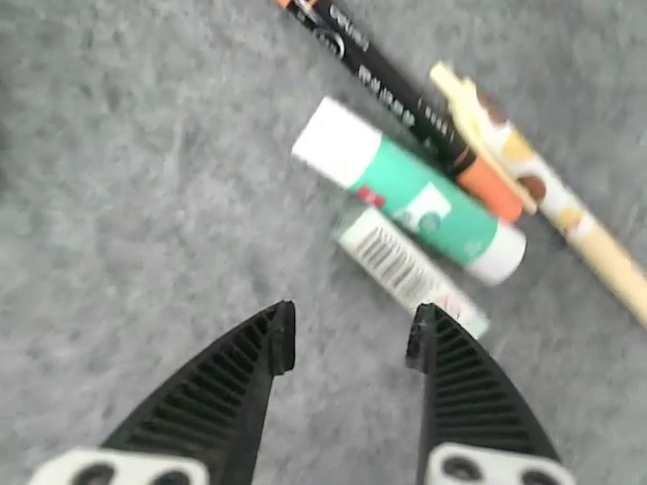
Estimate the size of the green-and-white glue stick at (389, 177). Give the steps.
Physical span ≈ 8.5 cm
Endpoints: (308, 123), (519, 264)
Span in the image = √((519 - 308)² + (264 - 123)²) = 254 px
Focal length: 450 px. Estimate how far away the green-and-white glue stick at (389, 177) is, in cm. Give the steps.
Distance from the camera = focal length · physical span / span in the image = 450 · 8.5 / 254 = 15.1 cm
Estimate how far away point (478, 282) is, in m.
0.171
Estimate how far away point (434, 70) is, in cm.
15.6
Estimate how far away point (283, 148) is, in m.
0.154
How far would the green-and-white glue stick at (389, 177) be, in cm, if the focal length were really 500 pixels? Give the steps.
Distance from the camera = focal length · physical span / span in the image = 500 · 8.5 / 254 = 16.7 cm
